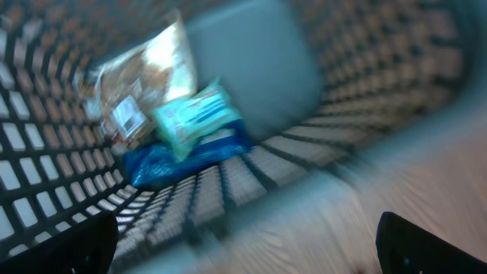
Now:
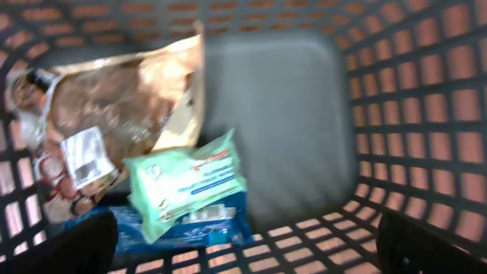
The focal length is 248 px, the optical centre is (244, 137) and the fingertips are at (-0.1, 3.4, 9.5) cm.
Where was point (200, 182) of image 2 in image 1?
[202, 113]
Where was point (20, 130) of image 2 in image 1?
[88, 109]
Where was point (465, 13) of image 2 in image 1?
out of view
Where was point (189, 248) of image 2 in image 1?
[209, 163]
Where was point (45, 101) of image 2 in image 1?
[97, 88]
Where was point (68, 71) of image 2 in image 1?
[105, 67]
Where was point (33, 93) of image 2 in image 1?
[89, 86]
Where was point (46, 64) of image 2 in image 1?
[92, 67]
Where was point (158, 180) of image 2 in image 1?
[173, 117]
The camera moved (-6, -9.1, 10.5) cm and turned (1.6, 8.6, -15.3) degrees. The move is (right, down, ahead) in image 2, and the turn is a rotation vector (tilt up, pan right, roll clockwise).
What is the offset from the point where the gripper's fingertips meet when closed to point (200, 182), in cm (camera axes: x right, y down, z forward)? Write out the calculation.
Same point in image 1: (202, 113)
Lens distortion: small
With the camera's turn undone = (202, 113) rotated by (-1.6, -8.6, 15.3) degrees = (170, 104)
Disparity in y = 104 - 182 = -78 px
Pixels from centre = 104 - 137 = -33 px
Depth = (focal length · move down - pixels from centre · move ahead) / disparity = (248 · (-9.1) - (-33) · 10.5) / (-78) = (-2256.8 - (-346.5)) / (-78) = -1910.3 / (-78) = 24.5 cm
Right of the camera = (x - centre x) · depth / focal length = (200 - 244) · 24.5 / 248 = -4.3 cm
Down from the camera = (y - centre y) · depth / focal length = (182 - 137) · 24.5 / 248 = 4.4 cm
Offset = (right, down, depth) - fingertips = (-4.3, 4.4, 24.5) - (-0.1, 3.4, 9.5) = (-4.2, 1.0, 15.0) cm
Between the fingers? no
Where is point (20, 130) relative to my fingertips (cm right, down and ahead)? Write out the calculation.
Same point in image 1: (88, 109)
Lens distortion: small
With the camera's turn undone = (88, 109) rotated by (-1.6, -8.6, 15.3) degrees = (46, 63)
Disparity in y = 63 - 130 = -67 px
Pixels from centre = 63 - 137 = -74 px
Depth = (focal length · move down - pixels from centre · move ahead) / disparity = (248 · (-9.1) - (-74) · 10.5) / (-67) = (-2256.8 - (-777)) / (-67) = -1479.8 / (-67) = 22.1 cm
Right of the camera ≈ -20.3 cm
Down from the camera ≈ -0.7 cm
Offset = (right, down, depth) - fingertips = (-20.3, -0.7, 22.1) - (-0.1, 3.4, 9.5) = (-20.2, -4.1, 12.6) cm
Between the fingers? no
